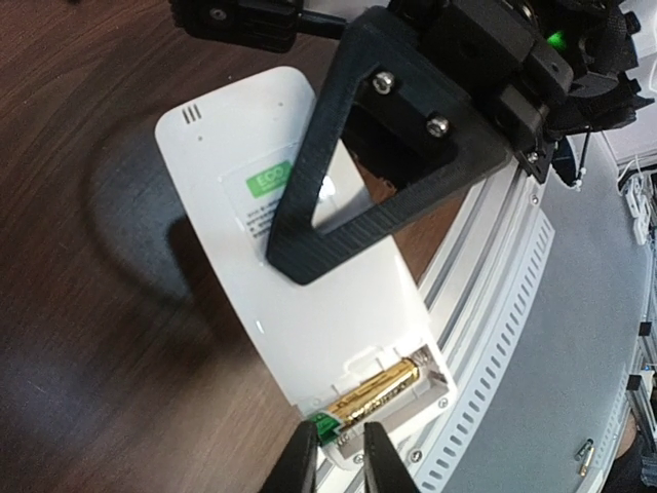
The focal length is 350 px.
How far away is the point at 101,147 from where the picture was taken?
0.162 m

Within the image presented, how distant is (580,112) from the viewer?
29.1 centimetres

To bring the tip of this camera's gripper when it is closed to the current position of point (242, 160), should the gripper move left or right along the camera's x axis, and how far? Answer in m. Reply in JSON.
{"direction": "left", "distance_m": 0.030}

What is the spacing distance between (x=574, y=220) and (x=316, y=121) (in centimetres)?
41.5

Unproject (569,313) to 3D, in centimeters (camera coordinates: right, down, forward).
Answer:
(27.3, 6.7, 34.1)

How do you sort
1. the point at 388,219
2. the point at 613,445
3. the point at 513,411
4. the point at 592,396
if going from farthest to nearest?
1. the point at 613,445
2. the point at 592,396
3. the point at 513,411
4. the point at 388,219

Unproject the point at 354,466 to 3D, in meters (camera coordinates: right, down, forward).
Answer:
(0.006, 0.072, 0.104)

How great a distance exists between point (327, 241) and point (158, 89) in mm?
169

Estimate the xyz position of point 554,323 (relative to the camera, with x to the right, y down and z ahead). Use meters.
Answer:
(0.239, 0.072, 0.324)

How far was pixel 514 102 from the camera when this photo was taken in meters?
0.087

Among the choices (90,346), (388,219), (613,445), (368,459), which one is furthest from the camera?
(613,445)

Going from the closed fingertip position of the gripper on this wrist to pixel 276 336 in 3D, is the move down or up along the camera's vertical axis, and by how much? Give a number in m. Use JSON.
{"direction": "up", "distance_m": 0.030}

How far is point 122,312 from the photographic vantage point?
0.527 ft

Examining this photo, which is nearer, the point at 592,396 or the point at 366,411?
the point at 366,411

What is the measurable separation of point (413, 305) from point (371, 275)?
0.018 metres

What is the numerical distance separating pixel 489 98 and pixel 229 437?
206 mm

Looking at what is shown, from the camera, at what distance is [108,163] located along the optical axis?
0.537 feet

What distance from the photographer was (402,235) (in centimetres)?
24.6

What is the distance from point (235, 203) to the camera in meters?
0.098

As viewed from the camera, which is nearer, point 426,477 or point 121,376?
point 121,376

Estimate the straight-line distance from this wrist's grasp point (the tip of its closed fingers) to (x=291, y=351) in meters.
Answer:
0.030

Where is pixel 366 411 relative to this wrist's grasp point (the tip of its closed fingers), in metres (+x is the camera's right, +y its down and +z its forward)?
(0.008, -0.004, 0.009)

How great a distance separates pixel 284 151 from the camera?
0.335 feet

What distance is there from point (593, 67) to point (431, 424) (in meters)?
0.264

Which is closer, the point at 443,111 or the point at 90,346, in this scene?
the point at 443,111

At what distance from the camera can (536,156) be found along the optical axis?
32.2 centimetres

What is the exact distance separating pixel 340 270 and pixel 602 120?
36.0cm
